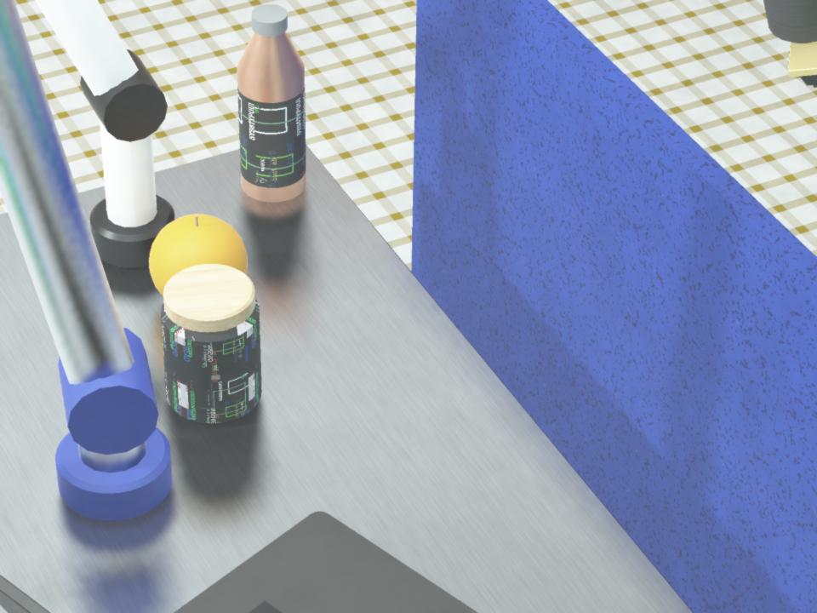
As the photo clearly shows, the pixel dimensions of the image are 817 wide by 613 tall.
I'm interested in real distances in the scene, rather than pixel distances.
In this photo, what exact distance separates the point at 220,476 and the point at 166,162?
68.85 inches

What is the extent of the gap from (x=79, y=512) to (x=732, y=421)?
0.499 meters

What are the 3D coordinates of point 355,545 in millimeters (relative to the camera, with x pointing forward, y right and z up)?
(1718, -38, -172)

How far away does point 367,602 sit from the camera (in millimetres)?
1674

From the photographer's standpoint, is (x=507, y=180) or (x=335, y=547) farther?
(x=507, y=180)

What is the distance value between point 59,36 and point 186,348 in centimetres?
27.1

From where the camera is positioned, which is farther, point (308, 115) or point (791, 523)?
point (308, 115)

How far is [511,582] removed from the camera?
67.23 inches

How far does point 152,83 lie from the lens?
6.205ft

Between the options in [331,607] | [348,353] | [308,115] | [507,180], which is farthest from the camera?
[308,115]

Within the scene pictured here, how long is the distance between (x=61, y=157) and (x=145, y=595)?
0.327m

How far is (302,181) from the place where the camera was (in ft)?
6.792

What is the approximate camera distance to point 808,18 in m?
1.603

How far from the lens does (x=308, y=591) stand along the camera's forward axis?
5.516ft

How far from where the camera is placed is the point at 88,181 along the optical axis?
3452mm

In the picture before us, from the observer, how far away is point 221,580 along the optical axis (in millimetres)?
1689

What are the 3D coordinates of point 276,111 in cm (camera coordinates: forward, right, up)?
(200.5, -11.1, 16.4)
